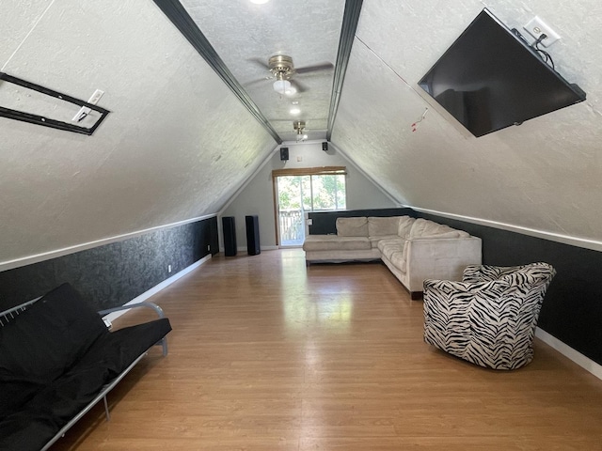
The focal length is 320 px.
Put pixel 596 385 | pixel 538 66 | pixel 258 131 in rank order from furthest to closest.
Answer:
pixel 258 131
pixel 596 385
pixel 538 66

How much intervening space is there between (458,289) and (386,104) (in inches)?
67.7

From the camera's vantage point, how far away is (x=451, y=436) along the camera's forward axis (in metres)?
1.80

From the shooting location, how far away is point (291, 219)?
8.08 m

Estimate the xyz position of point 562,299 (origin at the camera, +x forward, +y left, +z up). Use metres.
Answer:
(2.58, -2.08, -0.59)

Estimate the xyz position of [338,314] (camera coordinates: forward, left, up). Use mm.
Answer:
(3635, -418, -1000)

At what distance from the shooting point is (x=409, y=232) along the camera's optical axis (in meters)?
5.77

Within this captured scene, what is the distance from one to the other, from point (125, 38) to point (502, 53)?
75.7 inches

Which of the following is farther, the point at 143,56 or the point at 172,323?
the point at 172,323

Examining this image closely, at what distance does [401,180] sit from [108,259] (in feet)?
13.8

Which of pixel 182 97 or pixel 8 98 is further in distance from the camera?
pixel 182 97

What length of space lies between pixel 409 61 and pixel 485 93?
0.57 m

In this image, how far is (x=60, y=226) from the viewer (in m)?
2.74

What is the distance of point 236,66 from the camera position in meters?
2.82

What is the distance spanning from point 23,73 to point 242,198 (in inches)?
252

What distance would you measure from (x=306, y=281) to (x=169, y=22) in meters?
3.86

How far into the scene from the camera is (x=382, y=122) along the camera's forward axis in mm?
3430

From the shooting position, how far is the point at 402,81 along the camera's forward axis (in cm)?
236

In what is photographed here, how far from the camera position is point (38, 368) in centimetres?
204

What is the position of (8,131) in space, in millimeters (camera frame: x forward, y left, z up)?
(1675, 1514, 490)

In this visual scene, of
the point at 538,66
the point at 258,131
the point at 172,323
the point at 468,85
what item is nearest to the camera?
the point at 538,66

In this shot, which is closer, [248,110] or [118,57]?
[118,57]

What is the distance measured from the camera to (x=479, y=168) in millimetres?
2656
